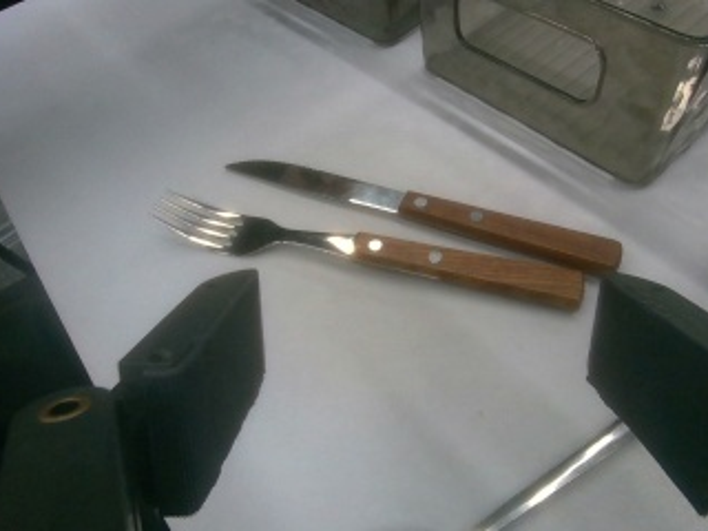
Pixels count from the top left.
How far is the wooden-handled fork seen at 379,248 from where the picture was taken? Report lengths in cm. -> 21.1 centimeters.
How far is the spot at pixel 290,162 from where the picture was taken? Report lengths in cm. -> 26.8 centimeters.
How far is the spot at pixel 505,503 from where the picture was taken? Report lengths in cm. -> 16.0 centimeters.
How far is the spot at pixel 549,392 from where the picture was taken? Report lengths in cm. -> 17.6 centimeters.
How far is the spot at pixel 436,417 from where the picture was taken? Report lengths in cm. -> 17.9 centimeters.
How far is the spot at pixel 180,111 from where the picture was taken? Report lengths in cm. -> 31.0 centimeters.
